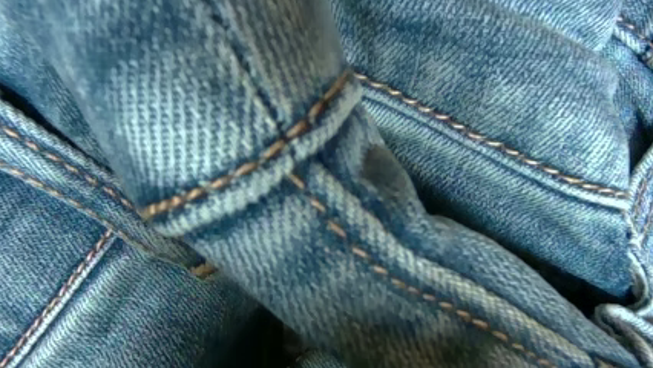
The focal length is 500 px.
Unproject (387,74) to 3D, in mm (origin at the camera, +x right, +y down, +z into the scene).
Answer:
(12, -22, 98)

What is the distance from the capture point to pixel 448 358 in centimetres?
7.8

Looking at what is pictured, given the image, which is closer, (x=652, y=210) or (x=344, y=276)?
(x=344, y=276)

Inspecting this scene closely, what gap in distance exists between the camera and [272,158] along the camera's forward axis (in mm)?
75

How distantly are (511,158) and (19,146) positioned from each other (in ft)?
0.311

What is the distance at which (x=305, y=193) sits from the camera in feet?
0.251

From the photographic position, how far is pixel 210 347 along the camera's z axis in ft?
0.329

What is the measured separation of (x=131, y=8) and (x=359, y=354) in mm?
62

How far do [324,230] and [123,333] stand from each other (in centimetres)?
5.3

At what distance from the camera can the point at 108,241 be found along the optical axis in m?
0.101

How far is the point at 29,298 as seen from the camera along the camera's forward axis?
10.2 cm

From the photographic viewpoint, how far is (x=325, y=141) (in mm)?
78

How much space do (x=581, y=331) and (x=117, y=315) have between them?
0.294 feet

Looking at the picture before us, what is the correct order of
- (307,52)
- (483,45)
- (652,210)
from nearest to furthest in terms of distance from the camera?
(307,52)
(483,45)
(652,210)

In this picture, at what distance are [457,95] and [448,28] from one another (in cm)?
1.3

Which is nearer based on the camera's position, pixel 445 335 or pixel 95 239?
pixel 445 335

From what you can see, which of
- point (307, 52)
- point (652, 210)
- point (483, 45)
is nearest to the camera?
point (307, 52)

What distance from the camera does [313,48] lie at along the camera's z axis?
77mm

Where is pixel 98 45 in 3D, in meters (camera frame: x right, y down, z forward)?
(-0.034, -0.021, 0.073)

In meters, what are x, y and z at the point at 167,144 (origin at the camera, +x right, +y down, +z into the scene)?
(-0.024, -0.006, 0.075)

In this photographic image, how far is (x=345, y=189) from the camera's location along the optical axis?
79 millimetres

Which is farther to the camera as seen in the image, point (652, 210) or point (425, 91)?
point (652, 210)

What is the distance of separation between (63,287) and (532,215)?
9.8 cm
